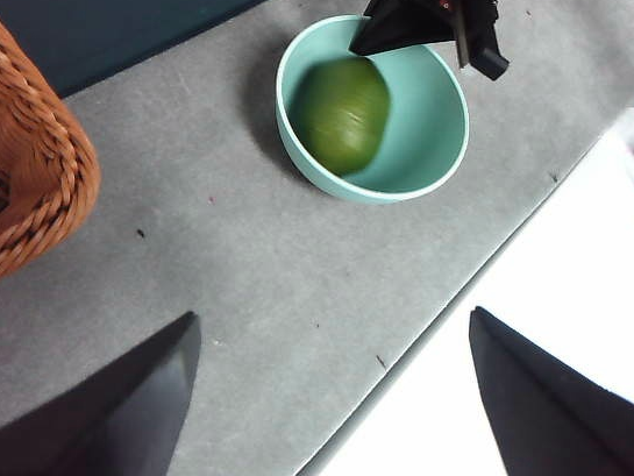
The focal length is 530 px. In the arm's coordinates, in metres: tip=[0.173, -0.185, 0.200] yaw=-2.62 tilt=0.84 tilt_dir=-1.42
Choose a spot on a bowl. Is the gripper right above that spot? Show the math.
Bowl: pixel (439, 140)
Where the gripper would land: (214, 383)
Offset right in the image ~ 0.119 m
Offset up in the image ~ 0.141 m
Image right, in the arm's axes = (cos(yaw), sin(yaw)) = (cos(-2.62), sin(-2.62)) = (-0.867, -0.498)
Image up, in the arm's axes = (-sin(yaw), cos(yaw)) = (0.498, -0.867)
Move = offset right * image right + offset up * image up = 0.119 * (-0.867, -0.498) + 0.141 * (0.498, -0.867) = (-0.033, -0.182) m
New position = tip + move = (0.173, -0.185) + (-0.033, -0.182) = (0.140, -0.367) m
Distance to move = sqrt((-0.033)**2 + (-0.182)**2) = 0.185 m
Lined up (within 0.02 m)? 0.185 >= 0.02, so no
